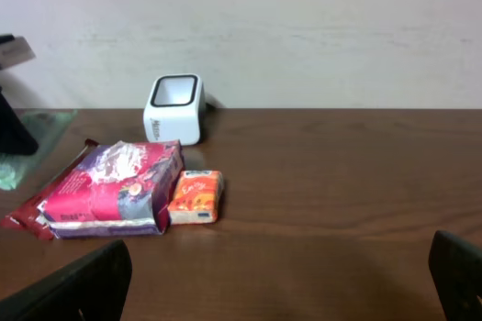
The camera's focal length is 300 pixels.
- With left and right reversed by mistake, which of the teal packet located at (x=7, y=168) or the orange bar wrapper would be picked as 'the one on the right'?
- The teal packet
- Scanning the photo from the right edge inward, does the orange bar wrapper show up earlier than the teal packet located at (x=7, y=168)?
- Yes
